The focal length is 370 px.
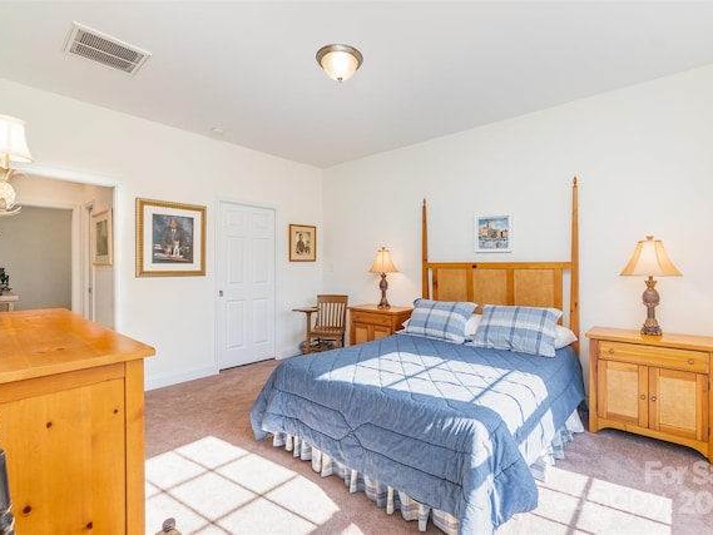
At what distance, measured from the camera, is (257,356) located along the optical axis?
16.0 feet

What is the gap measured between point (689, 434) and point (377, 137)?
371 cm

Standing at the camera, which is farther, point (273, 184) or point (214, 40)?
point (273, 184)

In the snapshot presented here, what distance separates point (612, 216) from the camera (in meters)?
3.06

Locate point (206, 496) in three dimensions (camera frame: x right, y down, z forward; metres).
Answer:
(-0.83, 1.28, 2.12)

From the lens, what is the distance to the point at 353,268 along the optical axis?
5.19m

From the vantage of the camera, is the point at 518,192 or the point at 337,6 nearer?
the point at 337,6

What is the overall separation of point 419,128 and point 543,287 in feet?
6.70

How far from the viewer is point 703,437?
2290mm

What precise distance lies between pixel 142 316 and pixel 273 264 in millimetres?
1664

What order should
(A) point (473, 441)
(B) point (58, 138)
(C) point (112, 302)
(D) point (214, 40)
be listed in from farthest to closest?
(C) point (112, 302)
(B) point (58, 138)
(D) point (214, 40)
(A) point (473, 441)

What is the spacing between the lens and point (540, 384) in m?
2.27

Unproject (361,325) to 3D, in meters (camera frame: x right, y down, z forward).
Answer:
(0.07, 0.68, 4.40)

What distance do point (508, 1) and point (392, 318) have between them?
294 centimetres

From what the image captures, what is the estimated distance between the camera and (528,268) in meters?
3.46

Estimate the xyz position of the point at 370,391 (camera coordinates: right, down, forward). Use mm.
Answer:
(81, 694, 2086)

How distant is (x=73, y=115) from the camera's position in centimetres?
344

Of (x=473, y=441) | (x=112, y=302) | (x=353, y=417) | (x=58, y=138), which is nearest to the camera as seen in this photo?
(x=473, y=441)

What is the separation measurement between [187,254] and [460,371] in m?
3.23

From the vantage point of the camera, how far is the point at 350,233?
522cm

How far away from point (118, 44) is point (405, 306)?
3527 millimetres

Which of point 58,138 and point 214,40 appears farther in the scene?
point 58,138

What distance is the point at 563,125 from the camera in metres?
3.31
